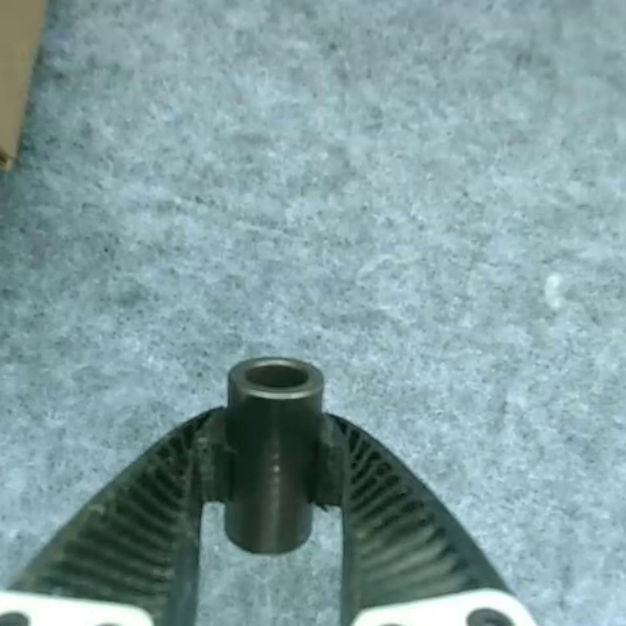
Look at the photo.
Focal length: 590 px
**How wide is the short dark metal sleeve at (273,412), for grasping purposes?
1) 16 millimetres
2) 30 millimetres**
1) 16 millimetres

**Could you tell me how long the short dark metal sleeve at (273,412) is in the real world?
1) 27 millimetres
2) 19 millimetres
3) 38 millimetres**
3) 38 millimetres

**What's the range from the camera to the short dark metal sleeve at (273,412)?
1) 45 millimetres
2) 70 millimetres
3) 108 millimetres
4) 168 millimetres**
3) 108 millimetres

